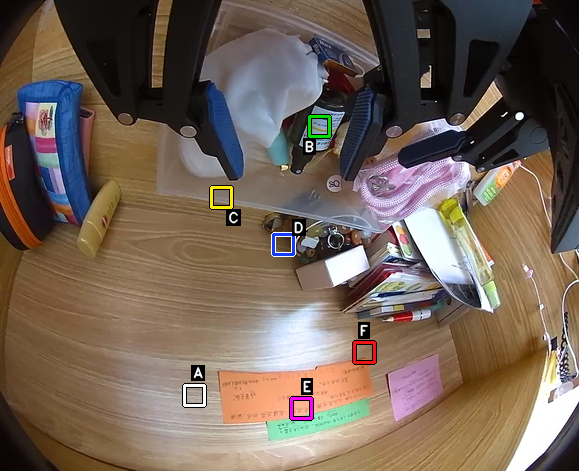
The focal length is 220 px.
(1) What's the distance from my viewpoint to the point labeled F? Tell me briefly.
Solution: 10.9 in.
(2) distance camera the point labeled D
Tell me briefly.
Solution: Looks like 13.2 in.
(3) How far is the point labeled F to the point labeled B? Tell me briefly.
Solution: Around 11.6 in.
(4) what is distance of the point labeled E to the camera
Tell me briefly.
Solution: 7.8 in, roughly.
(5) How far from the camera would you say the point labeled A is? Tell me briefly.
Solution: Approximately 6.6 in.
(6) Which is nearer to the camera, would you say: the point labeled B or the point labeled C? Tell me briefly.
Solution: The point labeled B.
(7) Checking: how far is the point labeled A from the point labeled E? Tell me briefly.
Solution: Best guess: 4.8 in.
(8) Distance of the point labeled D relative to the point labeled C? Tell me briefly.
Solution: Estimated: 6.5 in.
